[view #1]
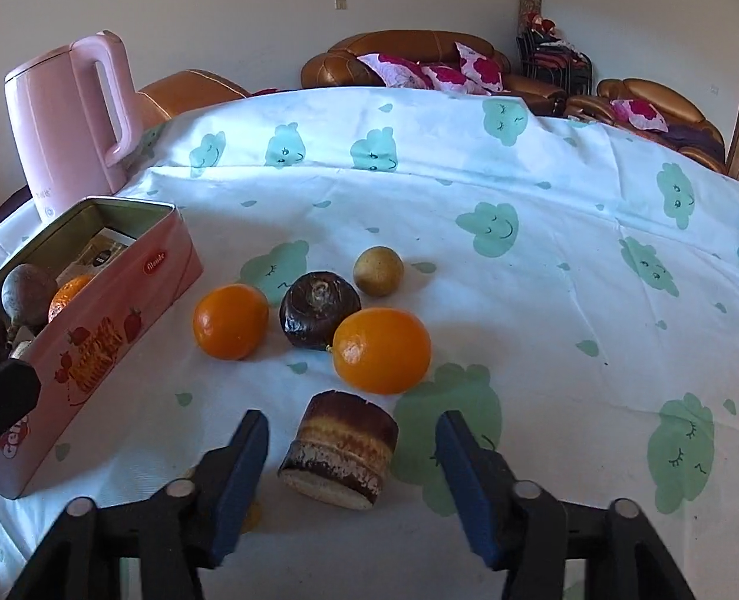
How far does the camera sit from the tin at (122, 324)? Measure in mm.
about 162 millimetres

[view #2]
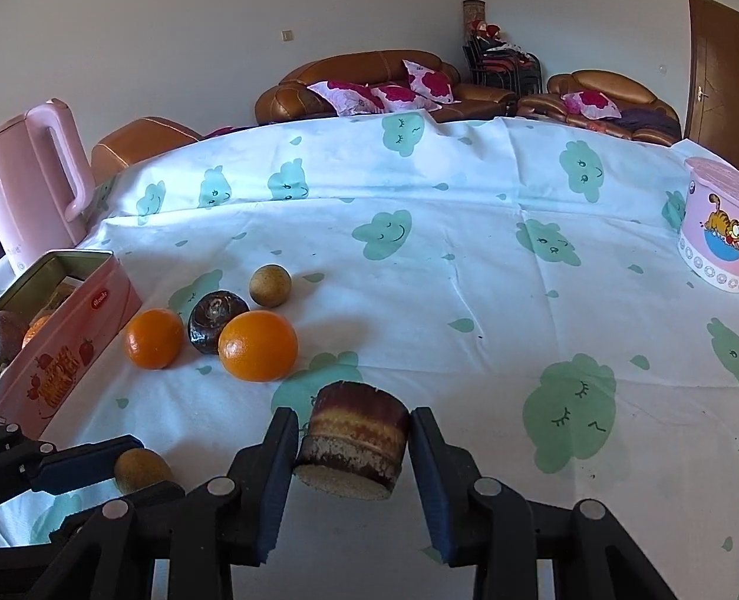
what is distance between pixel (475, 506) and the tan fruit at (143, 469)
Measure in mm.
about 129 millimetres

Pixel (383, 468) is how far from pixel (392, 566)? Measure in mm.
about 45 millimetres

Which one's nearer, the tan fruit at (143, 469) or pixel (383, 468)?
pixel (383, 468)

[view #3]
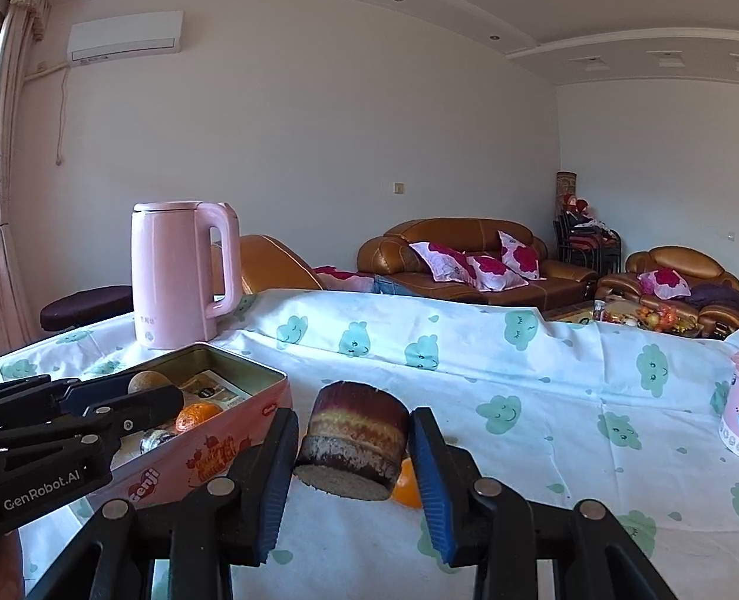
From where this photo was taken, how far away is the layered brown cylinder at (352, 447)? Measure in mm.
about 96 millimetres

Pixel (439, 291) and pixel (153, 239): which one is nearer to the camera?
pixel (153, 239)

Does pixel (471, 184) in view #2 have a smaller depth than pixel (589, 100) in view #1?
yes

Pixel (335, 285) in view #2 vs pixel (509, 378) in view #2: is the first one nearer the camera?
no

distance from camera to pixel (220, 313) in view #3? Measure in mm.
about 498 millimetres

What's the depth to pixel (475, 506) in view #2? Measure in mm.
about 70 millimetres

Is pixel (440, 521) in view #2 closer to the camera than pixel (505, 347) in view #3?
yes

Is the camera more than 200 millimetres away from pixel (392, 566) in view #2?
no

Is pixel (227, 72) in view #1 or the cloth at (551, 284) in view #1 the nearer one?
the cloth at (551, 284) in view #1

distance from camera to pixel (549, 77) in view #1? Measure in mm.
about 2728 millimetres

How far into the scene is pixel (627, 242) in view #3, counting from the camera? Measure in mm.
about 3298 millimetres

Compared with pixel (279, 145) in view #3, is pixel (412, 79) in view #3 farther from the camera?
yes

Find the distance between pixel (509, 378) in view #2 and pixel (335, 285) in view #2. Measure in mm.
about 120 millimetres

